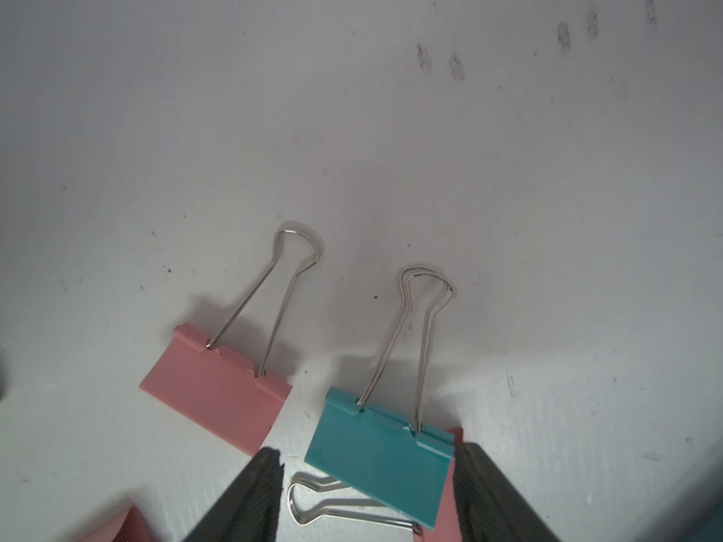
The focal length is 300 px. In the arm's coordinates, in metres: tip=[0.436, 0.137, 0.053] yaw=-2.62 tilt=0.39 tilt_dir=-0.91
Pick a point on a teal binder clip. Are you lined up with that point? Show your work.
Teal binder clip: at (385, 464)
Going straight down, the gripper lands at: (356, 420)
Offset right in the picture ~ 0.010 m
Offset up in the picture ~ -0.013 m
Picture right, in the arm's axes = (cos(yaw), sin(yaw)) = (cos(-2.62), sin(-2.62)) = (-0.867, -0.498)
Picture up, in the arm's axes = (-sin(yaw), cos(yaw)) = (0.498, -0.867)
Move = offset right * picture right + offset up * picture up = 0.010 * (-0.867, -0.498) + (-0.013) * (0.498, -0.867) = (-0.015, 0.006) m
Target = tip + move = (0.436, 0.137) + (-0.015, 0.006) = (0.421, 0.143) m
Length of the move = sqrt((-0.015)**2 + 0.006**2) = 0.016 m
Lined up (within 0.02 m)? 0.016 < 0.02, so yes
